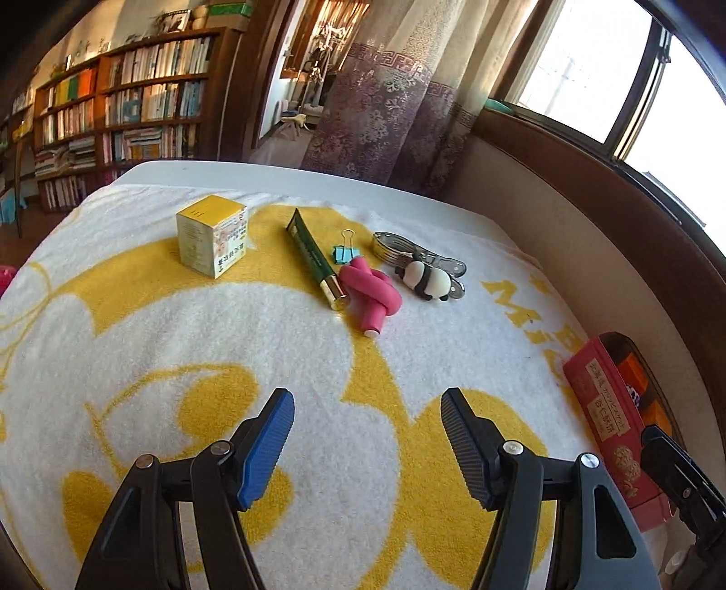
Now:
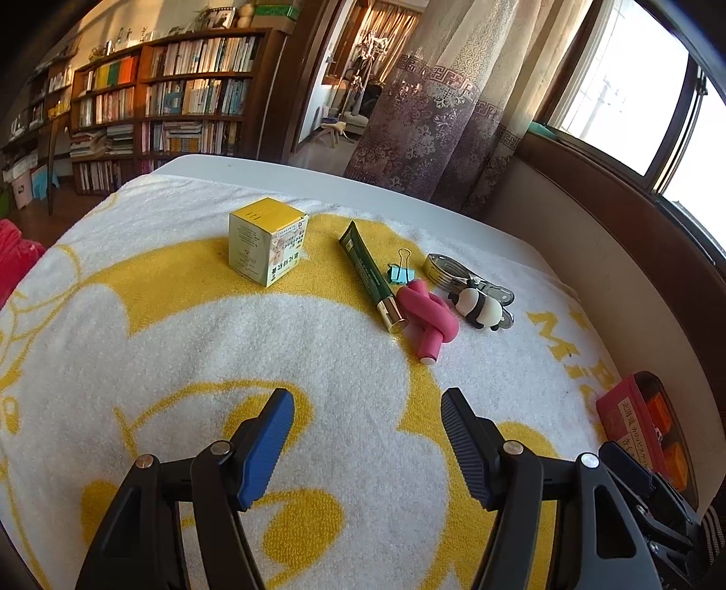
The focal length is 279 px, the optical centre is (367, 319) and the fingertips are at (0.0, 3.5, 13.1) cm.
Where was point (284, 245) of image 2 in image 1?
[227, 237]
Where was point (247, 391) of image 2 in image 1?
[198, 374]
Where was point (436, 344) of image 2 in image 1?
[379, 317]
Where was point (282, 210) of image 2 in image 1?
[224, 205]
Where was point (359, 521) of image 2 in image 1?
[307, 491]
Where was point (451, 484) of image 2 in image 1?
[402, 452]
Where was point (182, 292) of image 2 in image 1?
[140, 292]
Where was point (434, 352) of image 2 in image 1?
[377, 325]
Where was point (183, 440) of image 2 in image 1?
[144, 423]
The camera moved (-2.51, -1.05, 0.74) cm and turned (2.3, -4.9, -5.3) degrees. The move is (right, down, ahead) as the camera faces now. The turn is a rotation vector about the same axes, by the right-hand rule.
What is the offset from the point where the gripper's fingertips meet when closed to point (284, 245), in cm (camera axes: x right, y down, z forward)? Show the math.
Same point in image 1: (227, 237)
Lens distortion: too large to triangulate
Depth ~ 19.5 cm
Right of the camera ~ -6.1 cm
Down from the camera ~ -5.4 cm
From the fingertips = (right, down, depth) - fingertips = (-6.1, -5.4, 19.5) - (0.0, 3.5, 13.1) = (-6.1, -8.9, 6.4) cm
Between the fingers? no
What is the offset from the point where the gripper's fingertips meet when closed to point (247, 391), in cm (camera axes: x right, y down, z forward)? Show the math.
Same point in image 1: (198, 374)
Lens distortion: too large to triangulate
Depth ~ 14.7 cm
Right of the camera ~ -6.9 cm
Down from the camera ~ 4.2 cm
From the fingertips = (right, down, depth) - fingertips = (-6.9, 4.2, 14.7) - (0.0, 3.5, 13.1) = (-6.9, 0.7, 1.6) cm
Between the fingers? no
